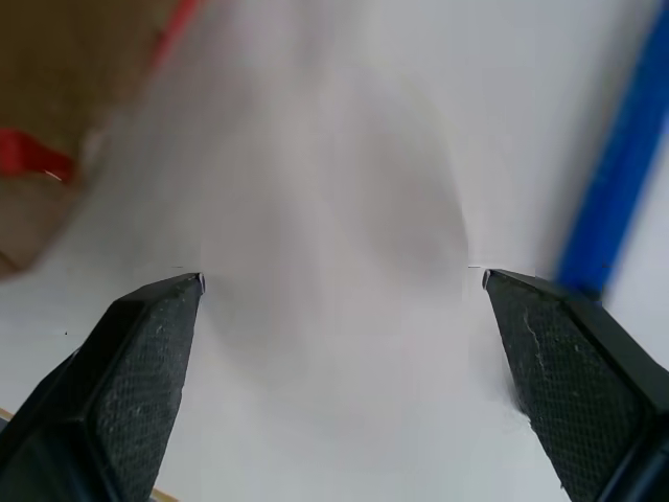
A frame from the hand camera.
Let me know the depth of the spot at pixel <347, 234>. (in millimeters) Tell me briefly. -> The depth of the spot at pixel <347, 234> is 117 mm.
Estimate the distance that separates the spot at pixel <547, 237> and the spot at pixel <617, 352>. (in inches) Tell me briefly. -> Going straight from the spot at pixel <547, 237> to the spot at pixel <617, 352> covers 2 in.
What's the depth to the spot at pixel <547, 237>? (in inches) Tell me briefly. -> The distance between the lens and the spot at pixel <547, 237> is 4 in.
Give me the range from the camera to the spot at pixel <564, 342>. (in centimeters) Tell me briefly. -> The camera sees the spot at pixel <564, 342> at a depth of 7 cm.
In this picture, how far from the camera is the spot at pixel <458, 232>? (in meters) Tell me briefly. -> The distance between the lens and the spot at pixel <458, 232> is 0.12 m.
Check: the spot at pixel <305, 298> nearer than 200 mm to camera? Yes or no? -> yes
